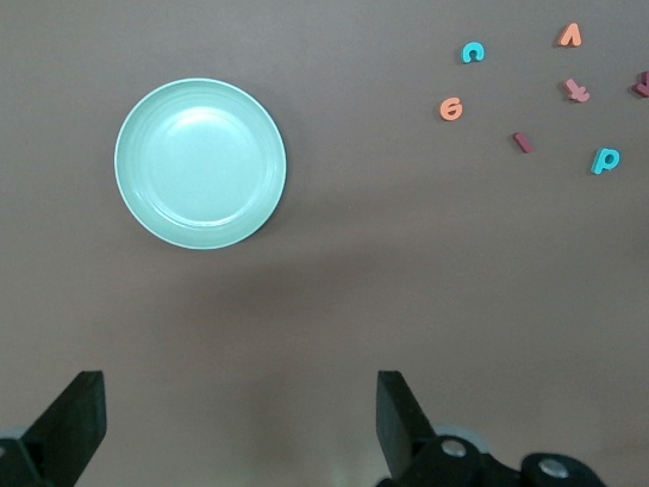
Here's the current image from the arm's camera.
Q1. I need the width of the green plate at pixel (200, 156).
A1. Around 0.196 metres, I'd say.

